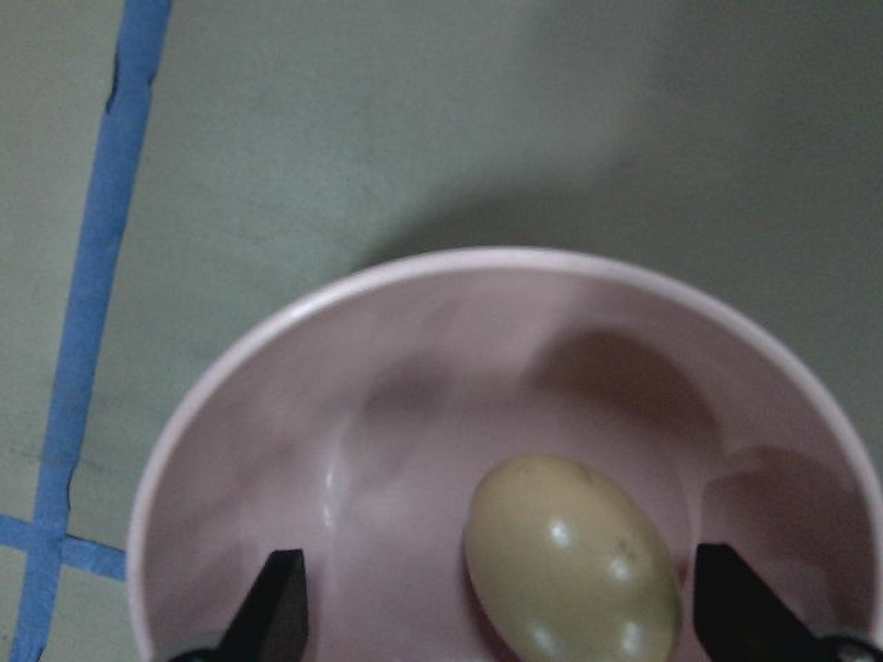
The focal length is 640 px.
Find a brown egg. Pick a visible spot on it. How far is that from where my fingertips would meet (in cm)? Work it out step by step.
Where the fingertips would meet: pixel (494, 562), depth ≈ 16.0 cm
Brown egg: pixel (571, 568), depth ≈ 13.4 cm
Forward = object depth - fingertip depth = 13.4 - 16.0 = -2.6 cm
Right of the fingertips ≈ 1.4 cm
Down from the fingertips ≈ -0.8 cm
Total distance = sqrt(forward^2 + right^2 + down^2) = sqrt((-2.6)^2 + 1.4^2 + (-0.8)^2) = 3.1 cm
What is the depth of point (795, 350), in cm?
15.3
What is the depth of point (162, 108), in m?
0.145
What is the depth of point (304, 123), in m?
0.144
